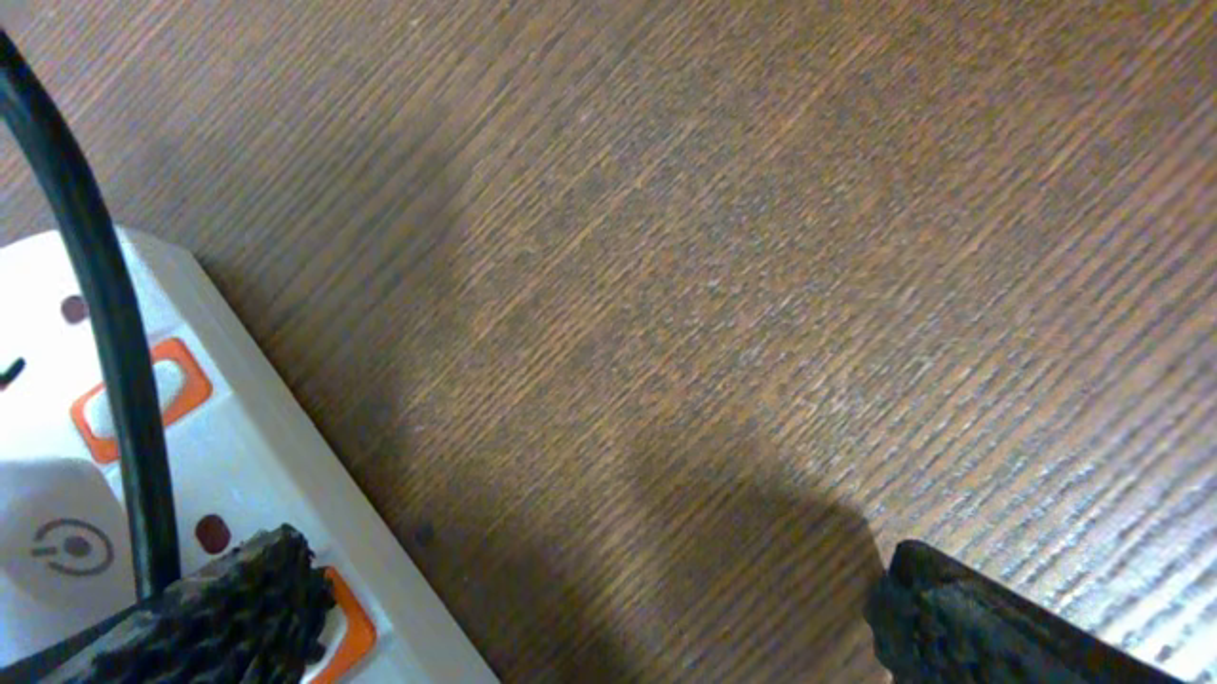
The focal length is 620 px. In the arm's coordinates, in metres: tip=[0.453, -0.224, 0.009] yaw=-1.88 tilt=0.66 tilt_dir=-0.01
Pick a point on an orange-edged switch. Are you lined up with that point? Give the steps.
Orange-edged switch: pixel (183, 386)
Spot straight below the gripper: (624, 550)
Gap right in the image ≈ -0.078 m
Gap up in the image ≈ 0.028 m
Image right, in the arm's axes = (cos(yaw), sin(yaw)) = (cos(-1.88), sin(-1.88)) = (-0.304, -0.953)
Image up, in the arm's axes = (-sin(yaw), cos(yaw)) = (0.953, -0.304)
Move = gap right × image right + gap up × image up = -0.078 × (-0.304, -0.953) + 0.028 × (0.953, -0.304) = (0.050, 0.066) m
Target = tip + move = (0.453, -0.224) + (0.050, 0.066) = (0.503, -0.158) m
Length of the move = √(0.050² + 0.066²) = 0.083 m
Lined up (within 0.02 m)? 0.083 ≥ 0.02, so no
